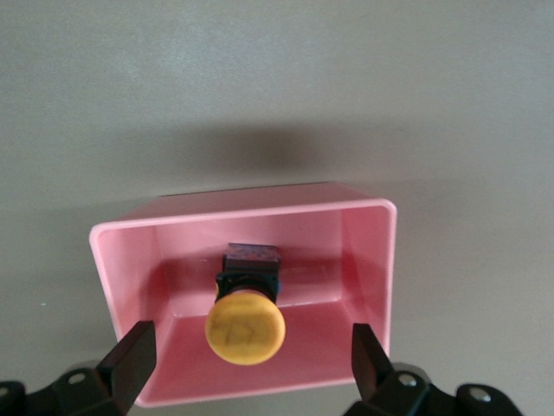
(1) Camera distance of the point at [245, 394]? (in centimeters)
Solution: 18.9 centimetres
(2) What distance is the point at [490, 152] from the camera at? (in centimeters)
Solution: 23.2 centimetres
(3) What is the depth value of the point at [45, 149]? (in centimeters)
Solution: 20.2 centimetres
